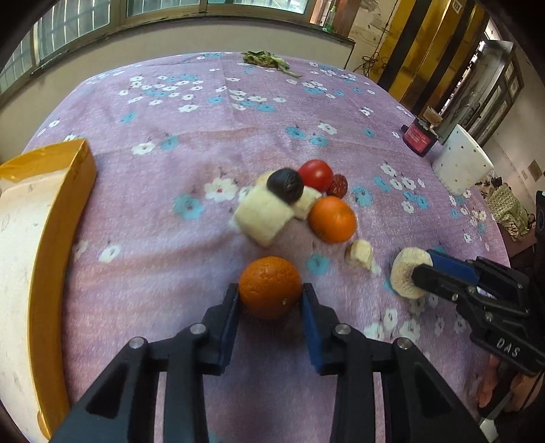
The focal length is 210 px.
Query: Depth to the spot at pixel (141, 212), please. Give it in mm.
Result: About 142 mm.
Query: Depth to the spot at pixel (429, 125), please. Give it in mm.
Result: About 247 mm.
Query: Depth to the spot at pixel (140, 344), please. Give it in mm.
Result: About 62 mm.
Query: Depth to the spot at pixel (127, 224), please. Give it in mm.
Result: About 135 mm.
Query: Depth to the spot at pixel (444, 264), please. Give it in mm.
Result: About 126 mm.
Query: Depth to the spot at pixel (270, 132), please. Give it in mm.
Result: About 213 mm.
